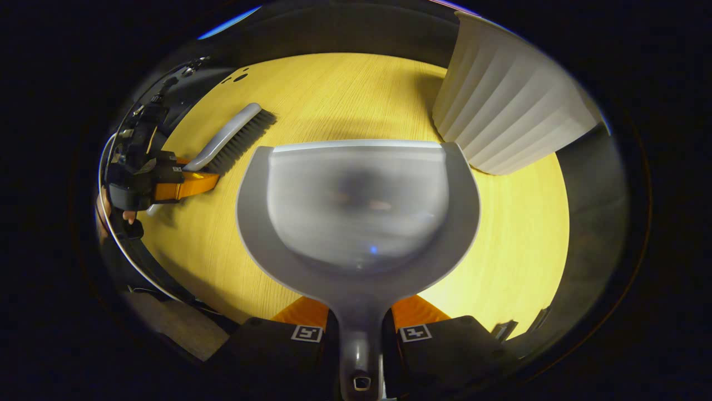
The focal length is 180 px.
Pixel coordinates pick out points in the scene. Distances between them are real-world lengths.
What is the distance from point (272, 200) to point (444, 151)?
0.187 m

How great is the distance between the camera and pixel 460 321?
0.060 meters

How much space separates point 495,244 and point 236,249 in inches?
13.13

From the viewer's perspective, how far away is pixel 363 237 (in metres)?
0.157

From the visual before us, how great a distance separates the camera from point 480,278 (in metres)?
0.163

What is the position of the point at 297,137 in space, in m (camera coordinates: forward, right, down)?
(0.221, -0.083, -0.106)

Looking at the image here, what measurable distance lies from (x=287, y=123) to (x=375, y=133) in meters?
0.134

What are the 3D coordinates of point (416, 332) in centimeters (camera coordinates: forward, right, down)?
(6.0, 2.8, 6.8)

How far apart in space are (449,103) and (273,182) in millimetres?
218

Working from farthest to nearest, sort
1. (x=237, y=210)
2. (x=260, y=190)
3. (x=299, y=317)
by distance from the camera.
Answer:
(x=260, y=190) → (x=237, y=210) → (x=299, y=317)

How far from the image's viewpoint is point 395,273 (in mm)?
136

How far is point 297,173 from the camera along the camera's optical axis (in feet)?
0.552

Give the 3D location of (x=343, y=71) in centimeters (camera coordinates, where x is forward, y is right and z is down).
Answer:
(25.7, -2.7, -30.1)

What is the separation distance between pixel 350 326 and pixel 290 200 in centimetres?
13.4

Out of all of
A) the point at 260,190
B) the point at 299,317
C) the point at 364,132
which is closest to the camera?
the point at 299,317

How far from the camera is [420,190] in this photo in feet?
0.534

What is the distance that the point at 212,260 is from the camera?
181 millimetres

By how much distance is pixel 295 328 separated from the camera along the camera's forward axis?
0.064 metres

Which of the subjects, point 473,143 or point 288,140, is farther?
point 288,140

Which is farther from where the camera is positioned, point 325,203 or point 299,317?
point 325,203

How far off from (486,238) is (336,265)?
18.2 cm

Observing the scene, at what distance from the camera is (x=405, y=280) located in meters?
0.122

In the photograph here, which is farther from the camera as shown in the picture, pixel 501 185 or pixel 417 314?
pixel 501 185
